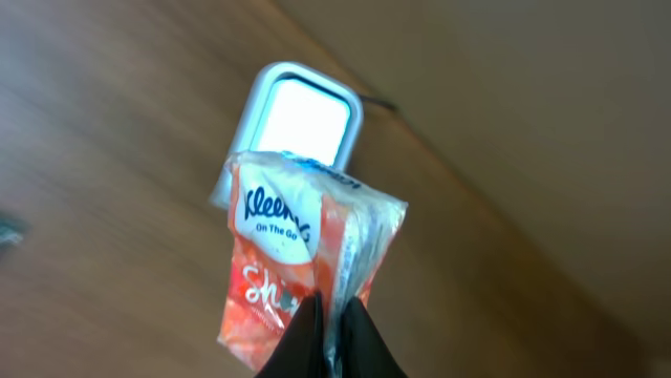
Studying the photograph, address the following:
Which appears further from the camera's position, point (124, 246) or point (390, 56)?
point (390, 56)

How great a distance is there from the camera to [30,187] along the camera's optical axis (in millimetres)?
254

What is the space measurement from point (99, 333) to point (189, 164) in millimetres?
150

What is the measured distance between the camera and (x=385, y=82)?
38.7cm

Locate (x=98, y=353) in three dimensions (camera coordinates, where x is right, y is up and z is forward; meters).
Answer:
(-0.179, -0.126, 0.257)

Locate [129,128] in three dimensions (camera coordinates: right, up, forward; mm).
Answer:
(-174, 51, 290)

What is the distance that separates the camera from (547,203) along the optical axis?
0.416 metres

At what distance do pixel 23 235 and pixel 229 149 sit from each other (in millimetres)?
167

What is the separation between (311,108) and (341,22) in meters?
0.126

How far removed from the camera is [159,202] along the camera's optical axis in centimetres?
29.2

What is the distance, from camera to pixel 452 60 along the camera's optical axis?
31.7 centimetres

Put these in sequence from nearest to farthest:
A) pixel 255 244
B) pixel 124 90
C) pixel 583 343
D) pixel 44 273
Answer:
pixel 255 244, pixel 44 273, pixel 124 90, pixel 583 343

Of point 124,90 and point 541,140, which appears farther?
point 541,140

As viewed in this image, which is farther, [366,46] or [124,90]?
[366,46]

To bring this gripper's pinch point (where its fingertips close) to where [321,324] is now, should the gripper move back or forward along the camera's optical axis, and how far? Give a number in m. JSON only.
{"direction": "back", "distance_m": 0.018}

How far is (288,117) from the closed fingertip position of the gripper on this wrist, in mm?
204

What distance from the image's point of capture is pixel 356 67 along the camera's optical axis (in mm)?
391

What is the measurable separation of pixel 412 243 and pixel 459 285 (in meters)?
0.092

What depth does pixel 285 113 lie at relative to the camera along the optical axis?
27.2 cm

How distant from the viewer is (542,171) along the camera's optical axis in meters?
0.378

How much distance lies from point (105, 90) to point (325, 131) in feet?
0.624

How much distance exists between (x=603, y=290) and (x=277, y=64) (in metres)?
0.581

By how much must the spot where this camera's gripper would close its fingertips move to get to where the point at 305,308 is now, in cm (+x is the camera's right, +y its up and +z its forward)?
(-0.6, 0.6, -1.2)

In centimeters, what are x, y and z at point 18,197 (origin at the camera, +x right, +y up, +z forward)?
(-23.3, -0.7, 25.0)

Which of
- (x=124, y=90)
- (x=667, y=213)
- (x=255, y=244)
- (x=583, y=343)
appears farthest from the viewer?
(x=583, y=343)

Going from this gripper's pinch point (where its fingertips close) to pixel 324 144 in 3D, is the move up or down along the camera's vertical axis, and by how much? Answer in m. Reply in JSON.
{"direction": "up", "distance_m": 0.071}

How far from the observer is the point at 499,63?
11.64 inches
